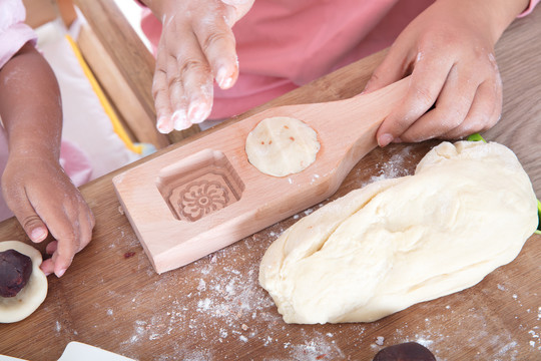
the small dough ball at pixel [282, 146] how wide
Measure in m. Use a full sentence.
The real width of the small dough ball at pixel [282, 146] is roughly 0.051 m.
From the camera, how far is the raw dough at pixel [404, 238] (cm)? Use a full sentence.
In camera coordinates, the raw dough at pixel [404, 238] has a depth of 48.0 cm.
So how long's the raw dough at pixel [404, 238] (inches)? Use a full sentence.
The longest measurement of the raw dough at pixel [404, 238] is around 7.1 in.
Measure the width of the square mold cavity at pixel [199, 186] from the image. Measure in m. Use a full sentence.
The width of the square mold cavity at pixel [199, 186] is 0.055 m.
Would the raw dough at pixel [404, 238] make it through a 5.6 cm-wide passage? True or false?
false
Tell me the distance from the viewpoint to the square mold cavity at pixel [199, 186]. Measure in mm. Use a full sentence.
Relative to the camera, the square mold cavity at pixel [199, 186] sits at a depth of 528 mm.
